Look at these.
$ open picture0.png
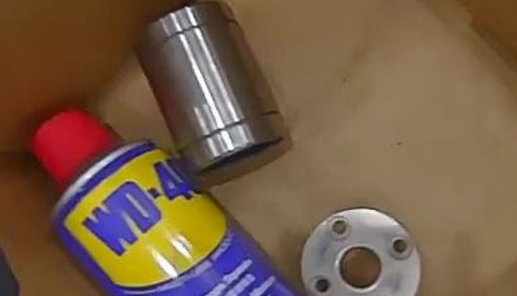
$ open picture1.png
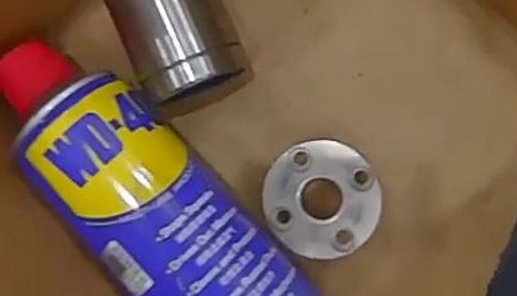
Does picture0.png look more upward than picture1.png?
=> Yes
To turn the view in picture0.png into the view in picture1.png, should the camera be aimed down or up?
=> Down
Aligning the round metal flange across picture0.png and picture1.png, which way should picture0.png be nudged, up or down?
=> Up
